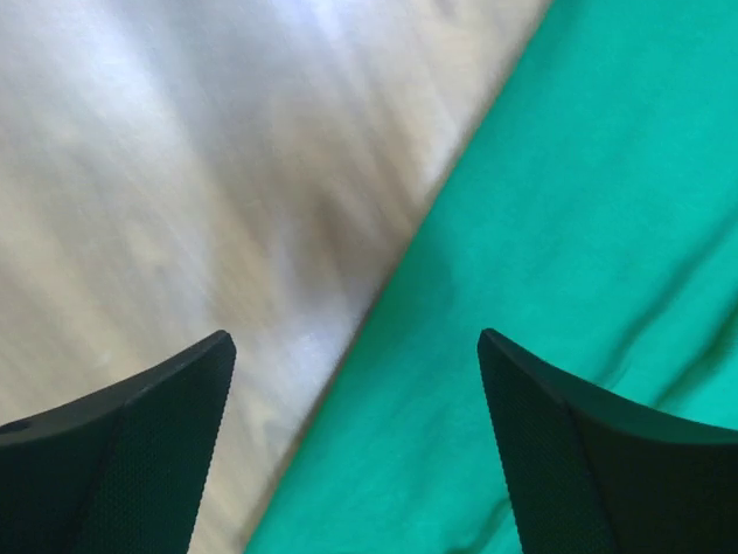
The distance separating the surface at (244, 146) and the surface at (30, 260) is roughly nine centimetres.
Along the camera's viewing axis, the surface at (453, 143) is sixteen centimetres out.
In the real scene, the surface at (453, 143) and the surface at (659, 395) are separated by fifteen centimetres, point to point.
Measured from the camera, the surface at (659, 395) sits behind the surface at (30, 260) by five centimetres.
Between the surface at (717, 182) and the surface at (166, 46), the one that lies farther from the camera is the surface at (717, 182).
